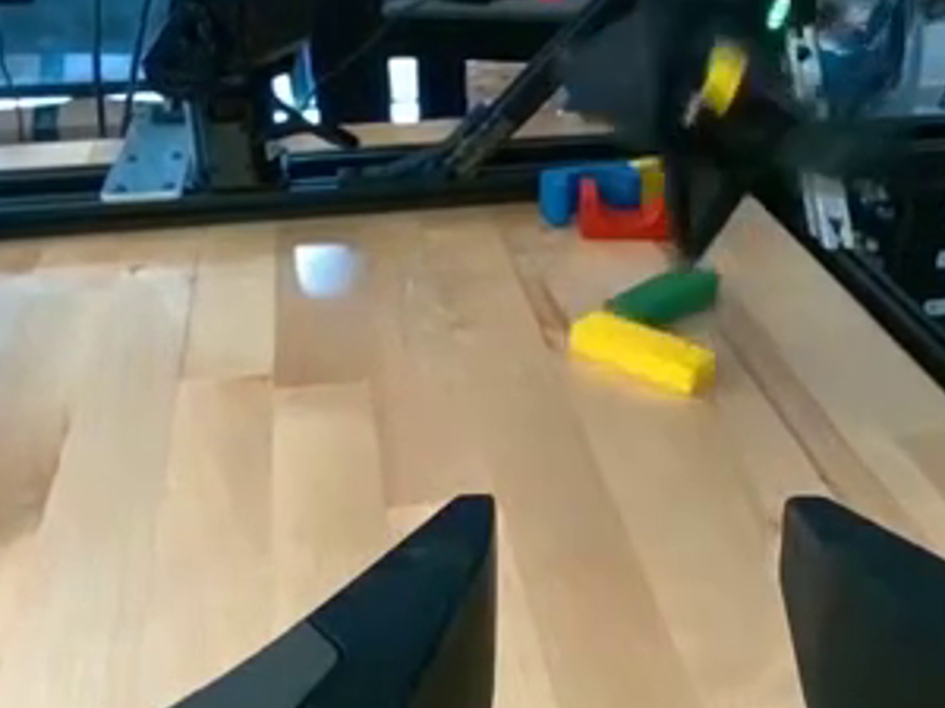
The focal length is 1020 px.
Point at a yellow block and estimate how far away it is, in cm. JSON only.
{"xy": [663, 360], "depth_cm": 50.3}
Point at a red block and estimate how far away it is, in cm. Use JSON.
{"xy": [600, 221], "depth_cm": 64.9}
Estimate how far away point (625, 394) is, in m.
0.50
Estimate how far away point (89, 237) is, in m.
0.64
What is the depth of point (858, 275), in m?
0.61
